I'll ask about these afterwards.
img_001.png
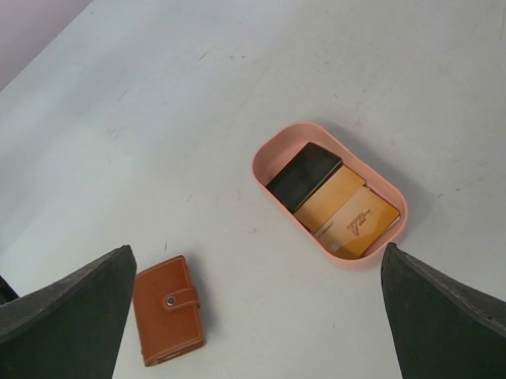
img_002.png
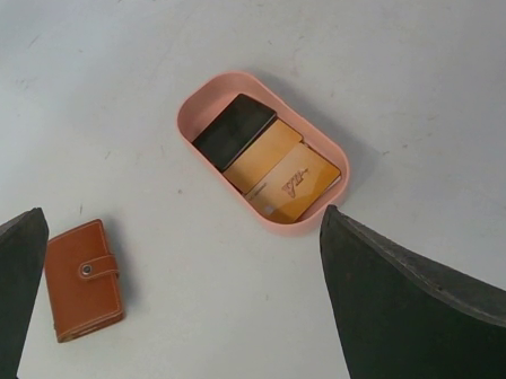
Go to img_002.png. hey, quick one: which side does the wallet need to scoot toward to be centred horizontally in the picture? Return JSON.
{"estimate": "right"}

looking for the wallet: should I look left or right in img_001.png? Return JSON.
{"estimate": "left"}

